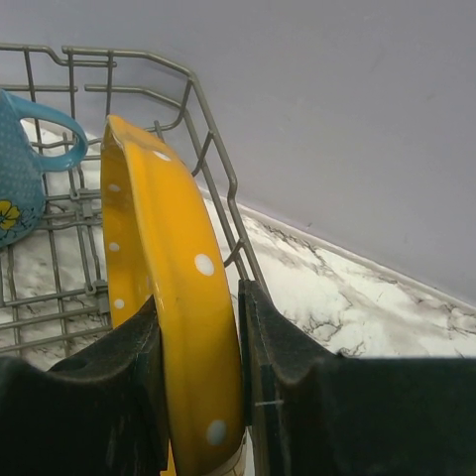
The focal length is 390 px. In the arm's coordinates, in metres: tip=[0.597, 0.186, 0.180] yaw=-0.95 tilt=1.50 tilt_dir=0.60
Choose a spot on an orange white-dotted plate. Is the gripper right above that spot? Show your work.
Orange white-dotted plate: pixel (163, 255)
Where the gripper would land: (158, 395)
Offset right in the image ~ -0.025 m
Offset up in the image ~ -0.014 m (as if seen from straight overhead; perspective puts the point's pixel above the landing spot)
Image right, in the arm's axes = (cos(yaw), sin(yaw)) = (cos(-0.95), sin(-0.95)) = (0.582, -0.813)
Image up, in the arm's axes = (-sin(yaw), cos(yaw)) = (0.813, 0.582)
Move = offset right * image right + offset up * image up = -0.025 * (0.582, -0.813) + (-0.014) * (0.813, 0.582) = (-0.026, 0.012) m
Target = tip + move = (0.597, 0.186) + (-0.026, 0.012) = (0.571, 0.198) m
Length of the move = sqrt((-0.026)**2 + 0.012**2) = 0.029 m
Lined up (within 0.02 m)? 0.029 >= 0.02, so no
